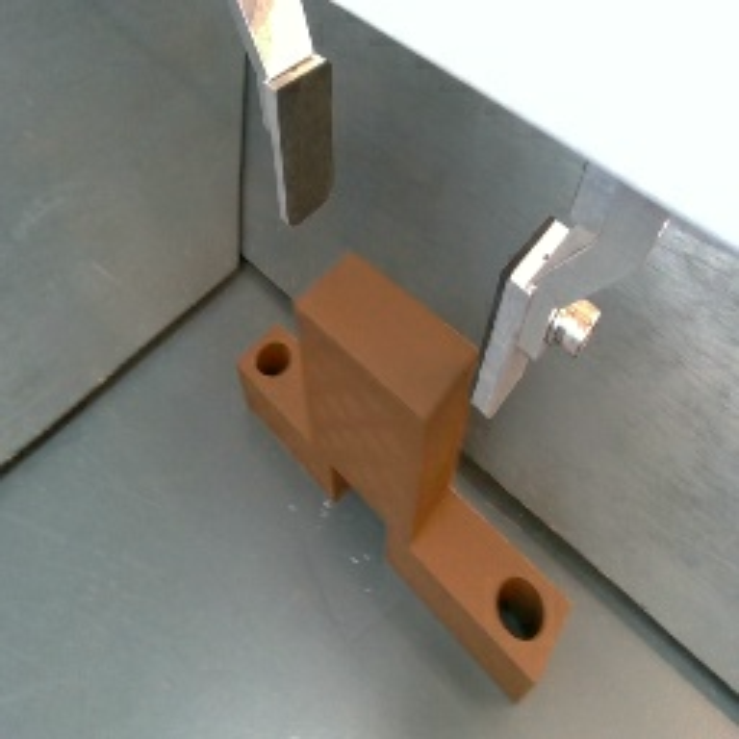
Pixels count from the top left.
3D dist point 388,486 to point 682,601 - 0.13 metres
point 241,293 camera depth - 0.31 metres
distance camera to point 726,431 - 0.19 metres
excess range of point 682,601 relative to point 414,454 - 0.04 metres
distance camera to point 79,88 - 0.26 metres
